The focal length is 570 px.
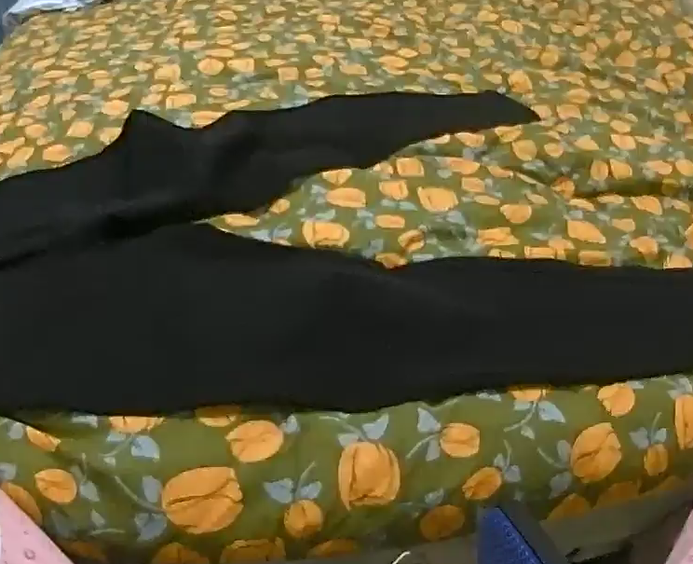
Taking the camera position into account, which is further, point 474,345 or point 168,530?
point 474,345

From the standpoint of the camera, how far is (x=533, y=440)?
0.410 metres

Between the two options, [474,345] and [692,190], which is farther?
[692,190]

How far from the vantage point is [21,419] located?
37.2cm

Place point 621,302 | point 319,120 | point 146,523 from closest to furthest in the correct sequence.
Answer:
point 146,523
point 621,302
point 319,120

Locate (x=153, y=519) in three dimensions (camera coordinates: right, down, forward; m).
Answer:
(-0.128, 0.161, 0.350)

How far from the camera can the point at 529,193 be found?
691 millimetres

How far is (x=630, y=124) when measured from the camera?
2.887 ft

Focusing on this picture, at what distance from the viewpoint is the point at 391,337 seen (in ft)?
1.542

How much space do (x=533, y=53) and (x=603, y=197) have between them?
515 millimetres

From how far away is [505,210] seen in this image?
64.5 cm

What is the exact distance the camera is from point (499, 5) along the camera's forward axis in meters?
1.338

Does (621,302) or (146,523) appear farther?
(621,302)

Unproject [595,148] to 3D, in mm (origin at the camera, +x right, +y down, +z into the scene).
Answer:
(367, -196, 770)

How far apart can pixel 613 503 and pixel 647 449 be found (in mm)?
55

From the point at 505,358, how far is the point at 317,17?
0.957m

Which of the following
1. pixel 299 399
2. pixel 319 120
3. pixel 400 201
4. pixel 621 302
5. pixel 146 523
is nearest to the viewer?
pixel 146 523

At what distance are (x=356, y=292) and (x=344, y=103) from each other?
1.391ft

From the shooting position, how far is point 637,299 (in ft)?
1.775

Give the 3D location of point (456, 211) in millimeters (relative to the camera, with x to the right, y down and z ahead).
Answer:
(125, -80, 636)

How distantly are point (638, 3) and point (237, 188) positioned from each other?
1288mm

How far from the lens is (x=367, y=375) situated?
441mm

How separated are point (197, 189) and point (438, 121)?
1.283 feet
